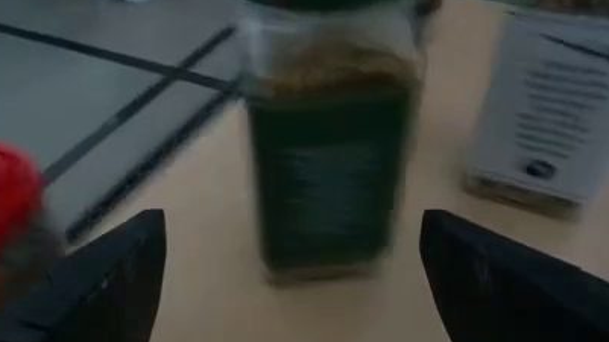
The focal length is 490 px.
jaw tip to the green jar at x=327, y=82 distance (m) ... 0.035
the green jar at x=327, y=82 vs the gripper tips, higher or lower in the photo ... higher
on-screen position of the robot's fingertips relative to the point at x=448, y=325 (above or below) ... above
